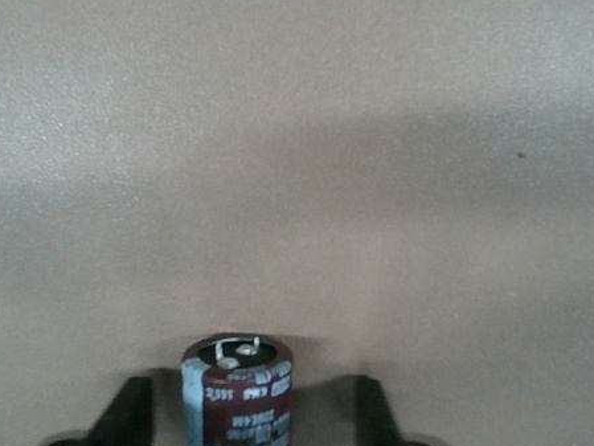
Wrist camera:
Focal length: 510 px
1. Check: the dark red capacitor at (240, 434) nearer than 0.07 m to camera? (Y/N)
N
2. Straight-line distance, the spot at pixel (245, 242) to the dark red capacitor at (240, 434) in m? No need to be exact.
0.05 m
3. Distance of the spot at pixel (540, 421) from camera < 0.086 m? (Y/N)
N
